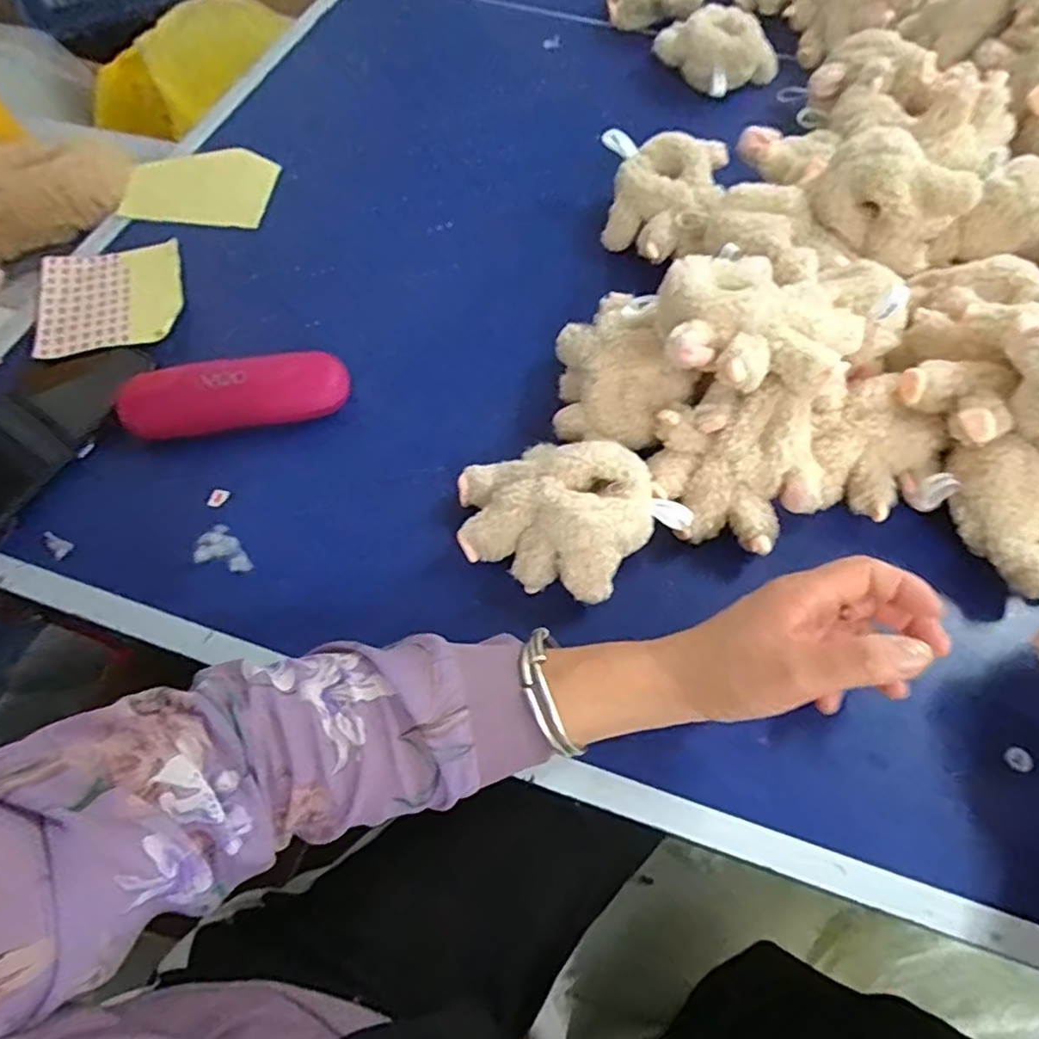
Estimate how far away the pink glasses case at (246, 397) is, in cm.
44.8
